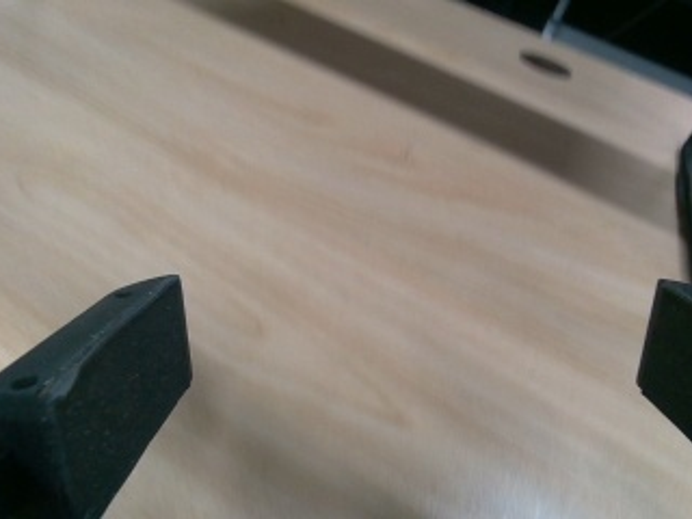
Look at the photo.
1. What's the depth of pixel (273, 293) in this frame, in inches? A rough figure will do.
approximately 10 inches
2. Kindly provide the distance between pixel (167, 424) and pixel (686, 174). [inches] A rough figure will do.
approximately 20 inches
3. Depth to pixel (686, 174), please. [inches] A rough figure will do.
approximately 18 inches
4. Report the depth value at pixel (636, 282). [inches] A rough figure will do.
approximately 13 inches
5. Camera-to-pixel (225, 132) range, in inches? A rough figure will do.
approximately 14 inches
